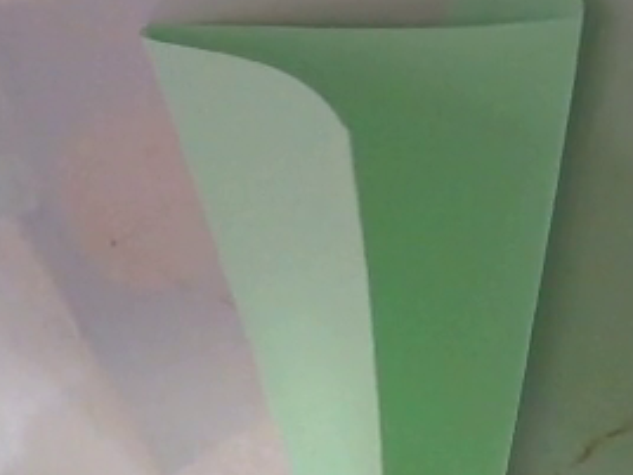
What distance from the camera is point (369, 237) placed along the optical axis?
108 millimetres

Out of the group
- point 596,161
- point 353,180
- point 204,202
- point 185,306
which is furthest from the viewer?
point 185,306

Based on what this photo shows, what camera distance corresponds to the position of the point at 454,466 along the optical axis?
0.118 meters

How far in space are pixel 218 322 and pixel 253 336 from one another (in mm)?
12

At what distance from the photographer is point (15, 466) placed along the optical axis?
0.504 metres

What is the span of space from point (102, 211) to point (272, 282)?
0.063 m

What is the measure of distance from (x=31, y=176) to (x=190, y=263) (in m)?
0.071

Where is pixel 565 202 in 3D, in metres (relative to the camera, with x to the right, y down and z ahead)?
(0.024, -0.003, 0.089)

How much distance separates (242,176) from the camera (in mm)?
136

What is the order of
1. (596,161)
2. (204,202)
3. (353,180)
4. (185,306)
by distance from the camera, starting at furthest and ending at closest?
(185,306)
(204,202)
(353,180)
(596,161)

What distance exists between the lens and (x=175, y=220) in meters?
0.167

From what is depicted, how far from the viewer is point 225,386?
18.6 centimetres

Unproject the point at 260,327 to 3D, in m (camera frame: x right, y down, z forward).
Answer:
(-0.009, 0.015, 0.158)

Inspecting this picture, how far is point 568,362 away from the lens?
9.9 cm

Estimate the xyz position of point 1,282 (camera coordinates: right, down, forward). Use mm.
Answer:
(-102, 15, 307)

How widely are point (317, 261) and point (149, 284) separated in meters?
0.071

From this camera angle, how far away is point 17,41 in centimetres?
18.8

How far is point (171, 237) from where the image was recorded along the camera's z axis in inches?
6.79

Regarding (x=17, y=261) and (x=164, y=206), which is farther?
(x=17, y=261)

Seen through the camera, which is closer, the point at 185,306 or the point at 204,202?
the point at 204,202

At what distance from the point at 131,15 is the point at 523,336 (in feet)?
0.263
